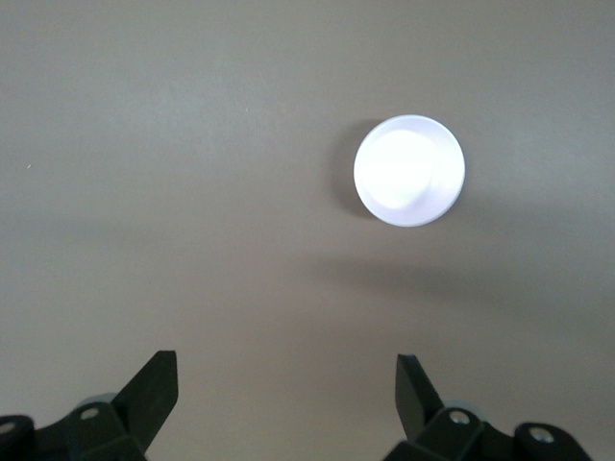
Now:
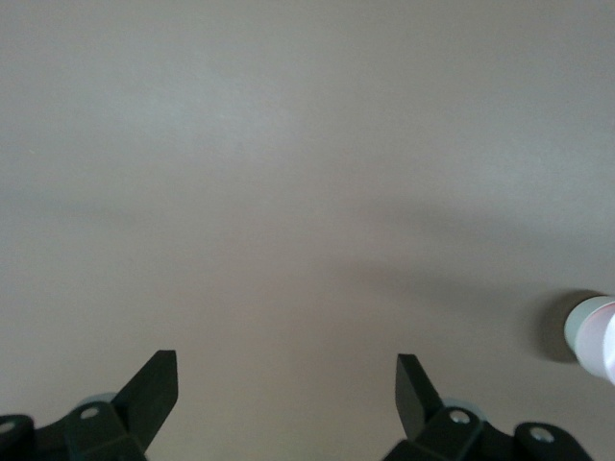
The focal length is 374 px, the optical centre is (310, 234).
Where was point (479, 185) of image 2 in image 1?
[555, 172]
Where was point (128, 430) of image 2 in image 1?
on the gripper
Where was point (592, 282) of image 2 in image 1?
out of view
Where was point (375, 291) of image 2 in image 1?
[436, 302]
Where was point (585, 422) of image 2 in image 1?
out of view
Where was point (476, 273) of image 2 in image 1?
[554, 274]
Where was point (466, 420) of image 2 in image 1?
on the gripper
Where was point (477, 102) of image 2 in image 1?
[550, 73]
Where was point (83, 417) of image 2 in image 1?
on the gripper
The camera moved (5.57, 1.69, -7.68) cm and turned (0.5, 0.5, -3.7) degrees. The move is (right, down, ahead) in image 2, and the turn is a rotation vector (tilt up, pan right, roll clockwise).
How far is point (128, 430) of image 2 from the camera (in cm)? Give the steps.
Match in image 1: it moves with the camera, so can't triangulate
Depth by eye ≈ 11.5 cm
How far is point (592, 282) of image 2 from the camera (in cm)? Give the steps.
Match in image 1: out of view, so can't triangulate
Depth by eye ≈ 53.6 cm
